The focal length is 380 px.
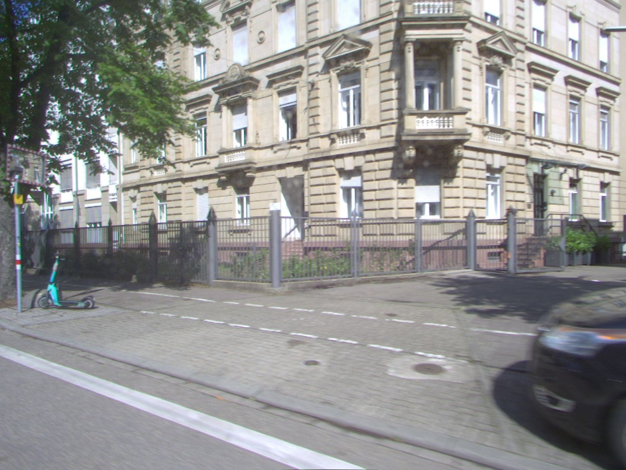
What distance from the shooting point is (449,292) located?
9.18m

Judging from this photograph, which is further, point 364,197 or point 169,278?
point 364,197

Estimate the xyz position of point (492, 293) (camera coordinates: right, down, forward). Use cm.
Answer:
(427, 134, 895)

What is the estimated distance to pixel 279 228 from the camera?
10.3 m

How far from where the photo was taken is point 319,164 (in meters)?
16.4

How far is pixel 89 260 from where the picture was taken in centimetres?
1597

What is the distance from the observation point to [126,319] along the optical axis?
25.4 ft

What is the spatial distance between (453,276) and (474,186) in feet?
12.9

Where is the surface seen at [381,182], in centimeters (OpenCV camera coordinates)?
(265, -195, 1478)

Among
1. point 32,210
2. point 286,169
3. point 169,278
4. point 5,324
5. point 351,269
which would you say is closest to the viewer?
point 5,324

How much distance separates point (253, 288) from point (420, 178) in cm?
786

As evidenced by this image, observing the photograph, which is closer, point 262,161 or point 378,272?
point 378,272

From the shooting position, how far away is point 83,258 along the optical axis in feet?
53.6

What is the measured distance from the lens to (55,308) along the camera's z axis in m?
8.95

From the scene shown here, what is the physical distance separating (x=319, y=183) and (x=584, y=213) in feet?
44.2

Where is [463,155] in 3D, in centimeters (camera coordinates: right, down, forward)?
(543, -274, 1364)

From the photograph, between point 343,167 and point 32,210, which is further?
point 32,210

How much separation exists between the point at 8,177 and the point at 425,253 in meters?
12.6

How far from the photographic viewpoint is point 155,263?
13.4 meters

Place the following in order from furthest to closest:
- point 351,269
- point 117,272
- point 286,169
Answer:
point 286,169 → point 117,272 → point 351,269

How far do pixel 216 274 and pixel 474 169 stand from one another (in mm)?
10306

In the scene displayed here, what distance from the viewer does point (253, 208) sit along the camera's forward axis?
61.7ft

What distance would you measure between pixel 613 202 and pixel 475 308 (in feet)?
59.7
